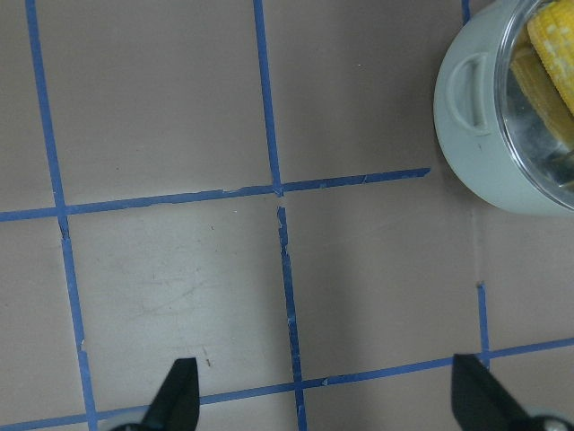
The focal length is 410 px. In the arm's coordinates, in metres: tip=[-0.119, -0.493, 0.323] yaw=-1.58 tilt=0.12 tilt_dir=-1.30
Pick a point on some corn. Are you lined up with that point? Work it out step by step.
Corn: pixel (534, 83)
Spot straight below the gripper: (269, 245)
Gap right in the picture ~ 0.294 m
Gap up in the picture ~ 0.180 m
Picture right, in the arm's axes = (cos(yaw), sin(yaw)) = (cos(-1.58), sin(-1.58)) = (-0.009, -1.000)
Picture up, in the arm's axes = (-sin(yaw), cos(yaw)) = (1.000, -0.009)
Move = gap right * picture right + gap up * picture up = 0.294 * (-0.009, -1.000) + 0.180 * (1.000, -0.009) = (0.177, -0.296) m
Goal = tip + move = (-0.119, -0.493) + (0.177, -0.296) = (0.058, -0.789) m
Distance to move = sqrt(0.177**2 + (-0.296)**2) = 0.345 m
Lined up (within 0.02 m)? 0.345 >= 0.02, so no
